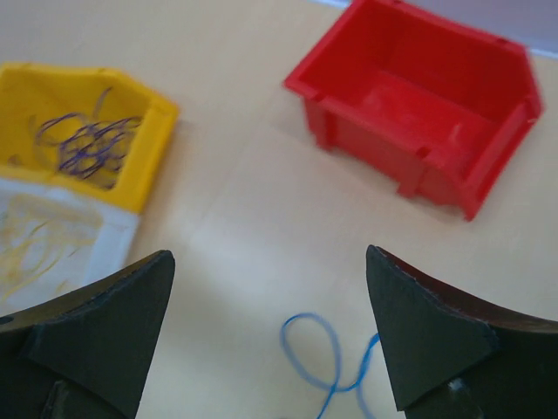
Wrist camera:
Query: I want to know how far pixel (354,263) is from the camera. No need to be exact. Reply in plain English.
Result: Pixel (354,263) is at a depth of 12 inches.
Query: How much farther from the camera is pixel (277,68) than pixel (217,333)? No need to be exact. Reply in plain English.
Result: The depth of pixel (277,68) exceeds that of pixel (217,333) by 3 inches.
Query: For this image, determine the depth of pixel (181,145). No need to be exact. Reply in plain English.
Result: Pixel (181,145) is at a depth of 14 inches.
